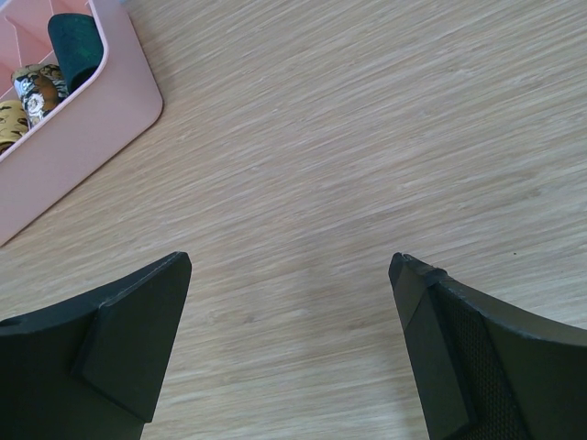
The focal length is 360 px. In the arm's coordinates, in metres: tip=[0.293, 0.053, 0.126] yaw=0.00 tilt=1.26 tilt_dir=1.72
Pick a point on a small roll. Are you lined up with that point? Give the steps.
Small roll: at (39, 84)
Spot straight below the gripper: (359, 297)
Offset right in the image ≈ -0.270 m
Offset up in the image ≈ 0.197 m
Image right, in the arm's axes = (cos(yaw), sin(yaw)) = (cos(0.00), sin(0.00)) = (1.000, 0.000)
Image up, in the arm's axes = (-sin(yaw), cos(yaw)) = (0.000, 1.000)
Move = offset right * image right + offset up * image up = -0.270 * (1.000, 0.000) + 0.197 * (0.000, 1.000) = (-0.270, 0.197) m
Target = tip + move = (0.293, 0.053) + (-0.270, 0.197) = (0.023, 0.250) m
Distance to move = sqrt((-0.270)^2 + 0.197^2) = 0.334 m
Lined up (within 0.02 m)? 0.334 >= 0.02, so no
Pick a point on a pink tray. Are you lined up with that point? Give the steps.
Pink tray: at (116, 104)
Spot straight below the gripper: (359, 297)
Offset right in the image ≈ -0.207 m
Offset up in the image ≈ 0.181 m
Image right, in the arm's axes = (cos(yaw), sin(yaw)) = (cos(0.00), sin(0.00)) = (1.000, 0.000)
Image up, in the arm's axes = (-sin(yaw), cos(yaw)) = (0.000, 1.000)
Move = offset right * image right + offset up * image up = -0.207 * (1.000, 0.000) + 0.181 * (0.000, 1.000) = (-0.207, 0.181) m
Target = tip + move = (0.293, 0.053) + (-0.207, 0.181) = (0.086, 0.234) m
Distance to move = sqrt((-0.207)^2 + 0.181^2) = 0.275 m
Lined up (within 0.02 m)? 0.275 >= 0.02, so no
